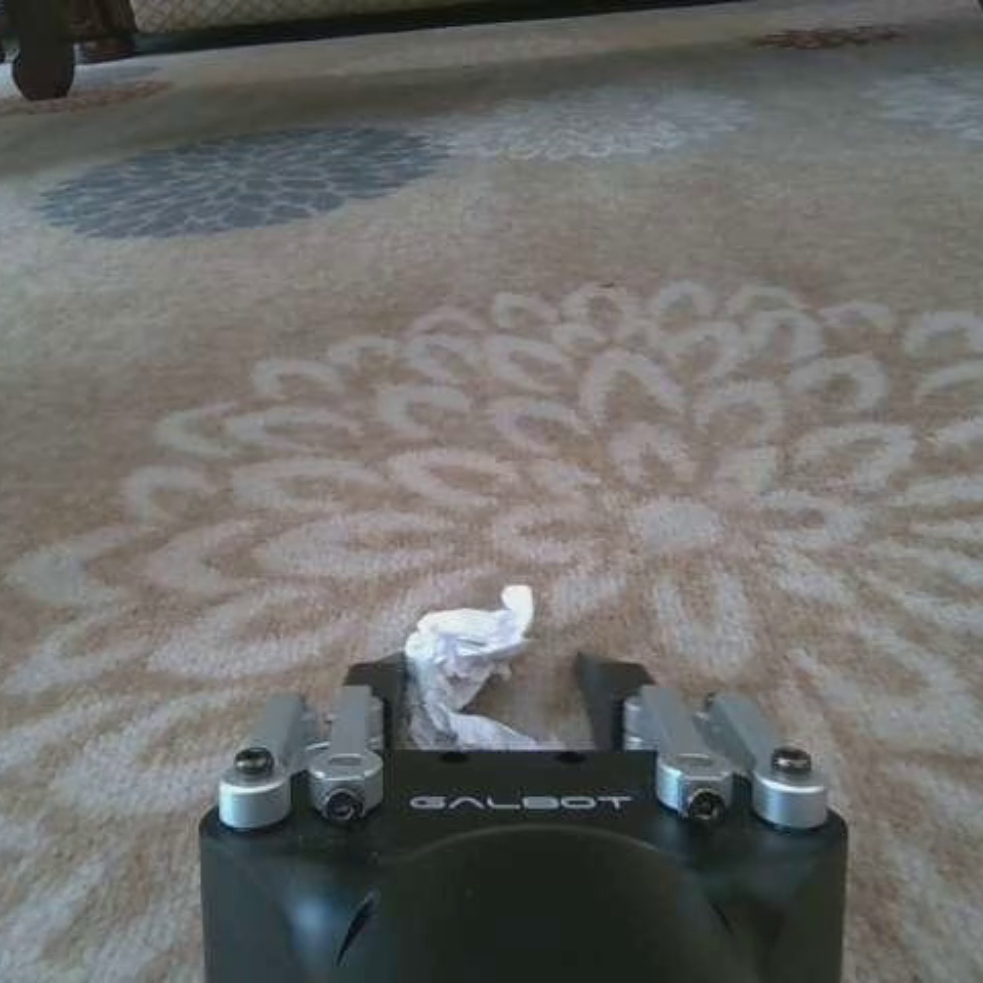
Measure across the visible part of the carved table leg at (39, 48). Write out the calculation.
Physical span ~ 7.9 cm
Opposite edges: (19, 50), (72, 46)
Apparent span = sqrt((72 - 19)**2 + (50 - 46)**2) = 53 px
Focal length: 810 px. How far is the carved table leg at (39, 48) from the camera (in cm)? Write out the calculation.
Depth = focal length * physical span / apparent span = 810 * 7.9 / 53 = 120.7 cm
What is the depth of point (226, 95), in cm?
115.2
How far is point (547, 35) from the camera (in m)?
1.424
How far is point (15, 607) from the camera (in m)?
0.266
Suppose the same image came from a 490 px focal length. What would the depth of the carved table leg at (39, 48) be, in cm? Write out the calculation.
Depth = focal length * physical span / apparent span = 490 * 7.9 / 53 = 73.0 cm
